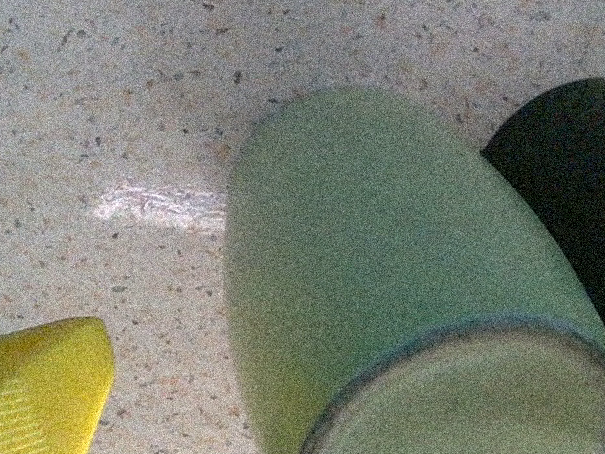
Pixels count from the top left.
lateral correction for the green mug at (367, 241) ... Right by 0.1 cm
